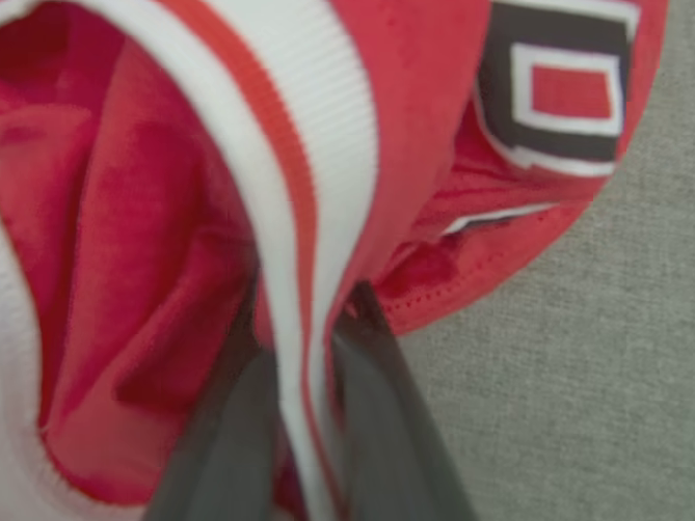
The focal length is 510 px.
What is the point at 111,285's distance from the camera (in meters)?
0.083

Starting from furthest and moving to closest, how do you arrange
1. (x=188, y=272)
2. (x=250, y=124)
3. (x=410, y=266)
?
(x=410, y=266) > (x=188, y=272) > (x=250, y=124)

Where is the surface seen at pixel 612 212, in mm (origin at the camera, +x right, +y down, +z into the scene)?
(65, -12, 131)

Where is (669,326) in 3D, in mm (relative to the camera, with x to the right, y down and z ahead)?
(75, 15, 127)

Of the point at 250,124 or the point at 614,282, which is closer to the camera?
the point at 250,124

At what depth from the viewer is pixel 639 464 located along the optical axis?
0.120 meters

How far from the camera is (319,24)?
0.230 ft

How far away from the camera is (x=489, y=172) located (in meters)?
0.108

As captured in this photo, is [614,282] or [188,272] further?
[614,282]

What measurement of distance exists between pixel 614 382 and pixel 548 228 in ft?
0.124

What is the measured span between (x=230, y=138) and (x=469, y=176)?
2.30 inches

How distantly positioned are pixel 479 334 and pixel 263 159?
75 mm

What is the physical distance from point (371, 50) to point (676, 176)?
0.101m

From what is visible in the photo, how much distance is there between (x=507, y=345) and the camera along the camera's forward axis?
4.81 inches

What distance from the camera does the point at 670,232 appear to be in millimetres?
131

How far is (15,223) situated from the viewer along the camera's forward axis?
80mm

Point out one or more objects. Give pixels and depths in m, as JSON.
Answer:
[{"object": "garment", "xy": [356, 46], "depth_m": 0.072}]

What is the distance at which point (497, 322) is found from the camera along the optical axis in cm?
12.3
